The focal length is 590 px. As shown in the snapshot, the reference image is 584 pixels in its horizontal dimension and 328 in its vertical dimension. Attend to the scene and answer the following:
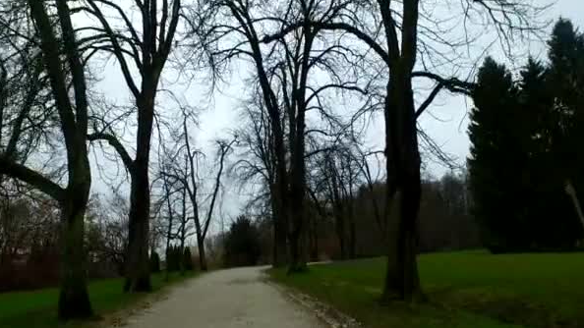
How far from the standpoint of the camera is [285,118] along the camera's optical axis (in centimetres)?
3353

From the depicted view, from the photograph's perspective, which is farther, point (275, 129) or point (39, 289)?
point (39, 289)

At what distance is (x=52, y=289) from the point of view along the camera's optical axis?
36.3 m

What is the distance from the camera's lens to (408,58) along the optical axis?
41.0 feet

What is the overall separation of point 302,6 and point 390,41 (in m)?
2.22

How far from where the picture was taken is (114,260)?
229 ft

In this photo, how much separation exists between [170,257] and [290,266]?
28.2 meters

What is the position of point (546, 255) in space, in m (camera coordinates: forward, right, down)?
(27.48, 11.81, 4.27)

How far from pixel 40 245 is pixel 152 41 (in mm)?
33677

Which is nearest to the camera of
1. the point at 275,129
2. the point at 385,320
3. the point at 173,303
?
the point at 385,320

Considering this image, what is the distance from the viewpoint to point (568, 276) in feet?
49.9

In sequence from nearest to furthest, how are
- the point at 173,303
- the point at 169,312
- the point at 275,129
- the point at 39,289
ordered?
the point at 169,312 → the point at 173,303 → the point at 275,129 → the point at 39,289

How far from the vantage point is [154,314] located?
580 inches

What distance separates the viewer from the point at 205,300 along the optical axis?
1852 cm

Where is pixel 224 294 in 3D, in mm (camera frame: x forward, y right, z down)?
(21250, -2414, 4670)

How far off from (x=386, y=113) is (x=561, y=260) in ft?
40.7

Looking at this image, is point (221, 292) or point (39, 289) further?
point (39, 289)

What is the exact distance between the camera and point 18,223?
43.6 metres

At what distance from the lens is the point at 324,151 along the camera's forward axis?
2820cm

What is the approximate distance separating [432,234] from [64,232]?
65.2 m

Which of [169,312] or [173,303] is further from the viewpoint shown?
[173,303]

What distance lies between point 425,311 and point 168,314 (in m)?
6.44

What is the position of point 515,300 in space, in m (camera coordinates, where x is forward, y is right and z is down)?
(12.97, 4.90, 3.00)
